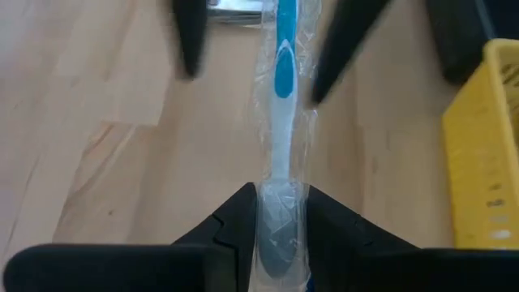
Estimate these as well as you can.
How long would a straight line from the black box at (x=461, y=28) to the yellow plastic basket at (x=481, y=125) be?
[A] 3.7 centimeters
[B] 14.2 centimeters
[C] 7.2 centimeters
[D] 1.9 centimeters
[C] 7.2 centimeters
